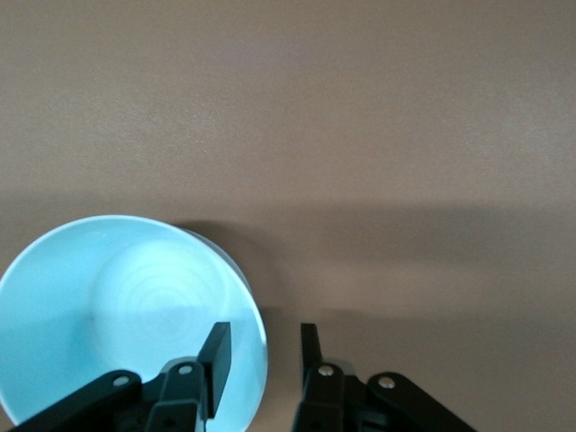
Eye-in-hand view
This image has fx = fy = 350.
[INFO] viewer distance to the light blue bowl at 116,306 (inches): 7.3
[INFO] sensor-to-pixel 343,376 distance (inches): 4.5
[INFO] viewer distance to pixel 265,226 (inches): 7.2
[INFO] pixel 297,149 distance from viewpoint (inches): 7.0
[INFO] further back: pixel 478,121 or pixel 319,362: pixel 478,121
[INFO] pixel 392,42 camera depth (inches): 6.7
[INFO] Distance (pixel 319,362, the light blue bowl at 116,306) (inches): 4.7
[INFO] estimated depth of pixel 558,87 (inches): 6.7
